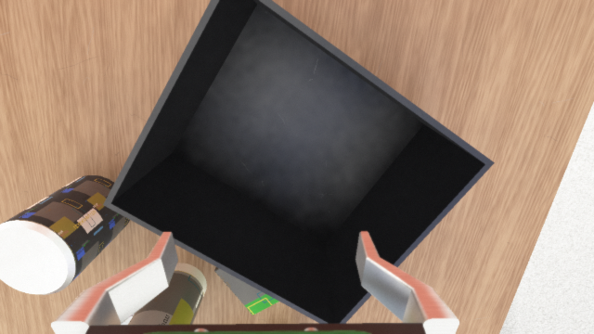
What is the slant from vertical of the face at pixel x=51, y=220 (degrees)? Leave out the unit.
0
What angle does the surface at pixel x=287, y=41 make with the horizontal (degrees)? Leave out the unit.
0
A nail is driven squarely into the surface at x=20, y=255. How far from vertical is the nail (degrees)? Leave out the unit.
0
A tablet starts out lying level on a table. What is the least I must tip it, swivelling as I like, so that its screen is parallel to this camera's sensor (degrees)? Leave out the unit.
20
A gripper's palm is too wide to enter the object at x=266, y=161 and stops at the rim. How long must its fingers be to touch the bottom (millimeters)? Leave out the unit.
124
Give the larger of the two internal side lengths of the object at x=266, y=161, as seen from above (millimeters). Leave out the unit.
199
